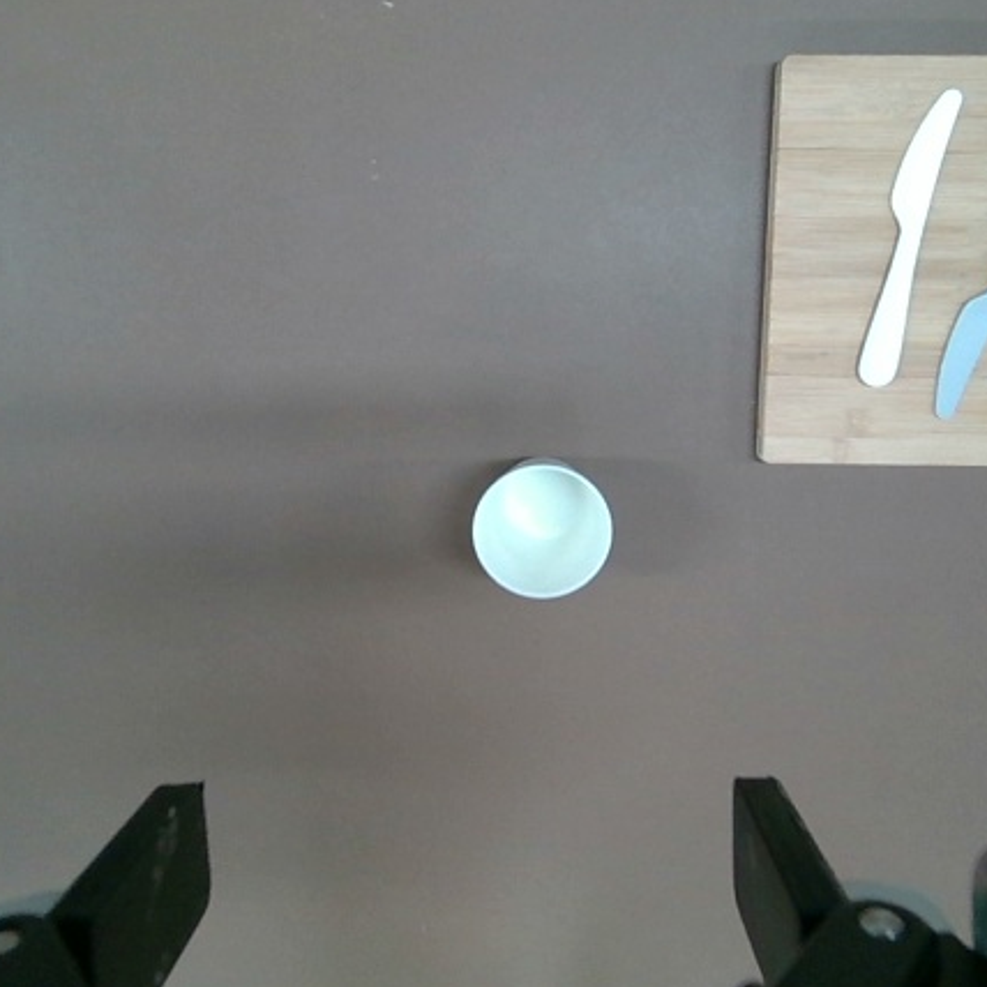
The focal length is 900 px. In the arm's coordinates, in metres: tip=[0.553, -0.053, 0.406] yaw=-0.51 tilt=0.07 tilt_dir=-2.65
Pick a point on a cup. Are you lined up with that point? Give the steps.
Cup: pixel (543, 531)
Going straight down, the gripper lands at: (528, 461)
Offset right in the image ~ 0.007 m
Offset up in the image ~ -0.050 m
Image right, in the arm's axes = (cos(yaw), sin(yaw)) = (cos(-0.51), sin(-0.51)) = (0.873, -0.488)
Image up, in the arm's axes = (-sin(yaw), cos(yaw)) = (0.488, 0.873)
Move = offset right * image right + offset up * image up = 0.007 * (0.873, -0.488) + (-0.050) * (0.488, 0.873) = (-0.018, -0.047) m
Goal = tip + move = (0.553, -0.053) + (-0.018, -0.047) = (0.535, -0.100) m
Distance to move = sqrt((-0.018)**2 + (-0.047)**2) = 0.050 m
Lined up (within 0.02 m)? 0.050 >= 0.02, so no
